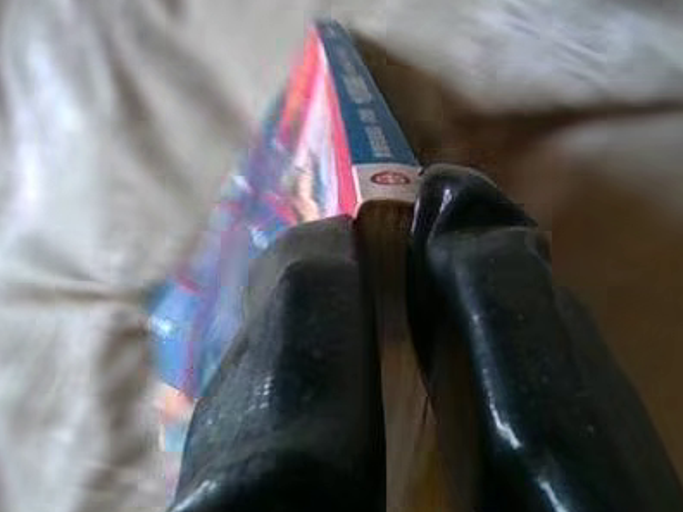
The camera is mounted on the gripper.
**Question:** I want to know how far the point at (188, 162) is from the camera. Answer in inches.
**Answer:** approx. 13.5 inches

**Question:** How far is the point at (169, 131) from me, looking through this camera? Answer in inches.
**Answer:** approx. 14.2 inches

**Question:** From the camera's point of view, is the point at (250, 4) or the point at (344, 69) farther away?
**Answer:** the point at (250, 4)

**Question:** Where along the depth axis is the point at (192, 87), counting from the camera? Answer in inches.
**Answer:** approx. 14.0 inches

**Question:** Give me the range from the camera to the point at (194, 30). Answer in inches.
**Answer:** approx. 14.3 inches

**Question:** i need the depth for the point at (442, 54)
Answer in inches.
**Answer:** approx. 8.8 inches

